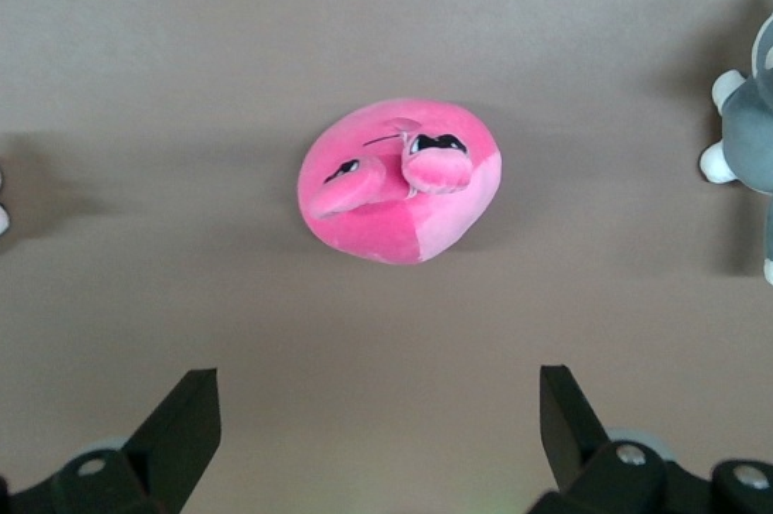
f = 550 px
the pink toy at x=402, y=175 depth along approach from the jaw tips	10 in
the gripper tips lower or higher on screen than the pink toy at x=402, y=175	lower
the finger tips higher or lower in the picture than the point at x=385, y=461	higher
